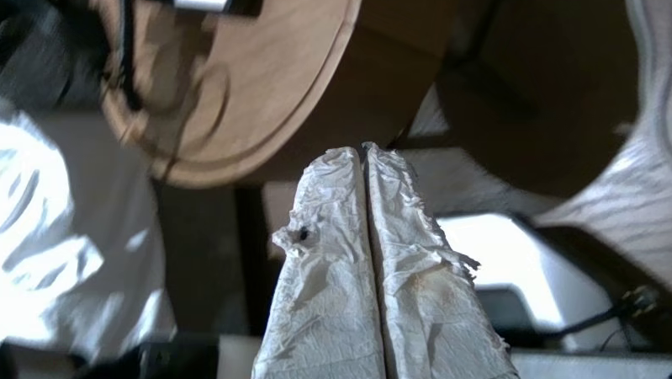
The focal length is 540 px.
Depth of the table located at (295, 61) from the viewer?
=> 449 mm
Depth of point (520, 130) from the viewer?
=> 940 mm
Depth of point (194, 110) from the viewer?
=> 539 mm
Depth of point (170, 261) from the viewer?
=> 1012 mm
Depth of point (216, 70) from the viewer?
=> 515 mm
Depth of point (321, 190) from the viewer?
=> 105 mm
